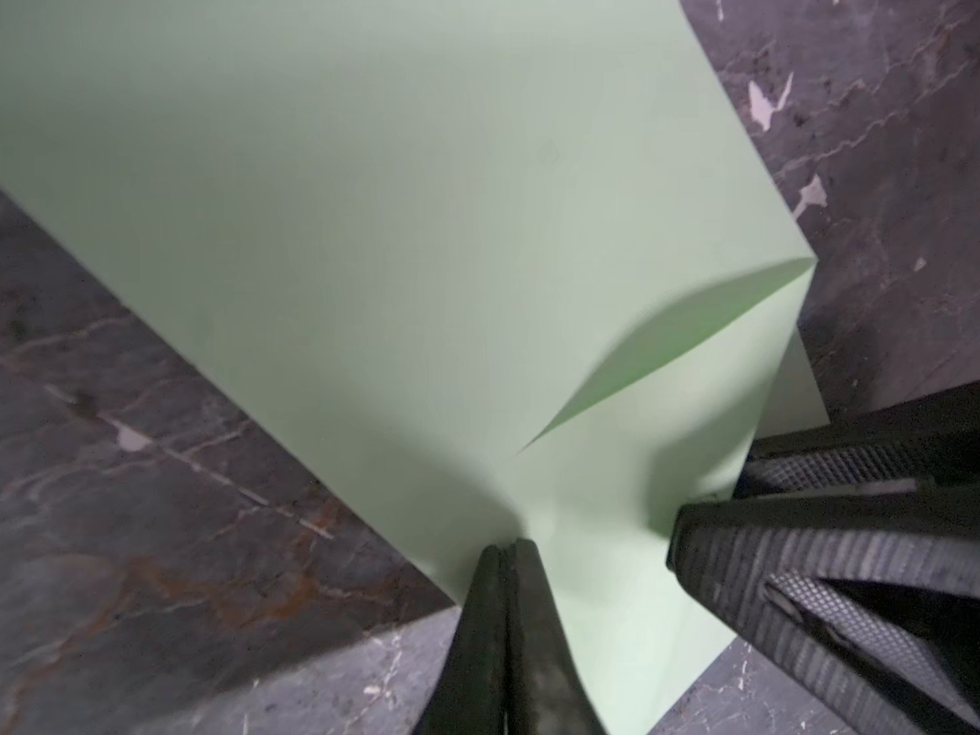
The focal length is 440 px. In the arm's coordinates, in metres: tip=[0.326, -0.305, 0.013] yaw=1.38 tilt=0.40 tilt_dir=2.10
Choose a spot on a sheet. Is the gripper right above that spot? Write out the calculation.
Sheet: at (391, 219)
Spot straight below the gripper: (500, 566)
Gap right in the image ≈ -0.021 m
Gap up in the image ≈ 0.069 m
Image right, in the arm's axes = (cos(yaw), sin(yaw)) = (cos(1.38), sin(1.38)) = (0.190, 0.982)
Image up, in the arm's axes = (-sin(yaw), cos(yaw)) = (-0.982, 0.190)
Move = gap right · image right + gap up · image up = -0.021 · (0.190, 0.982) + 0.069 · (-0.982, 0.190) = (-0.072, -0.008) m
Goal = tip + move = (0.326, -0.305) + (-0.072, -0.008) = (0.254, -0.313) m
Length of the move = √((-0.072)² + (-0.008)²) = 0.072 m
Lined up (within 0.02 m)? 0.072 ≥ 0.02, so no
